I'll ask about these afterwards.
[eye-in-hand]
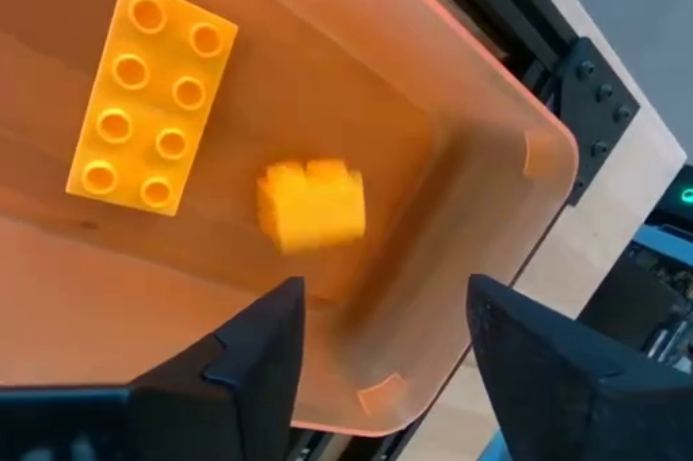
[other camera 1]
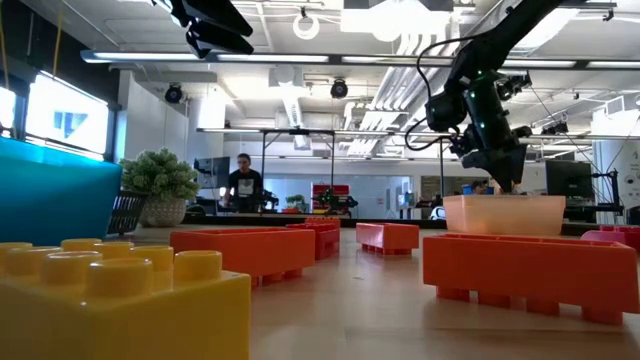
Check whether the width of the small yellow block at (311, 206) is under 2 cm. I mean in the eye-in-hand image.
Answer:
no
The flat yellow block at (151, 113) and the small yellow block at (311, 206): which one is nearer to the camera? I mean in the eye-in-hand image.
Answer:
the flat yellow block
